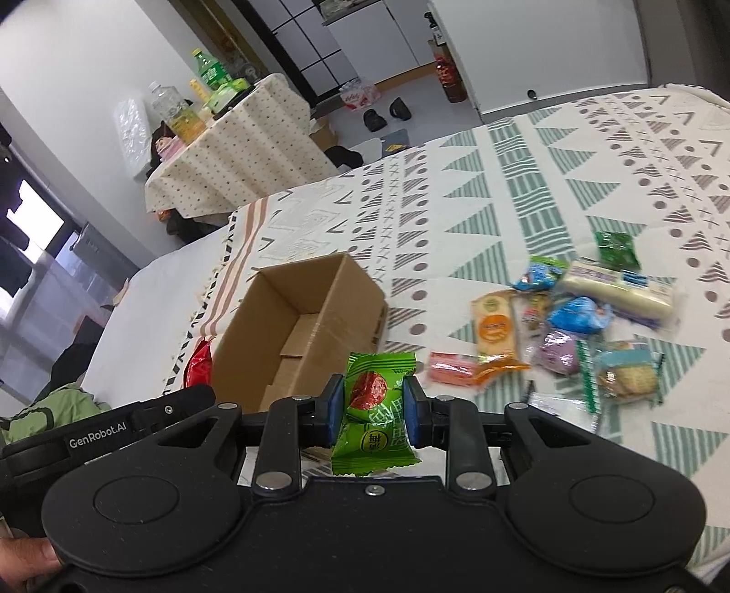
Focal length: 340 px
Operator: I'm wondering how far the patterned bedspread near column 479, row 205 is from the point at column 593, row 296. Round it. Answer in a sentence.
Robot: From the point at column 593, row 296 to the patterned bedspread near column 479, row 205 it is 0.24 m.
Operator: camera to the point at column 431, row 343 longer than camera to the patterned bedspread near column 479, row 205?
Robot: No
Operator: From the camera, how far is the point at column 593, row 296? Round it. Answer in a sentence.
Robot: The estimated depth of the point at column 593, row 296 from the camera is 0.27 m.
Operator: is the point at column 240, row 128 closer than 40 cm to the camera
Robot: No
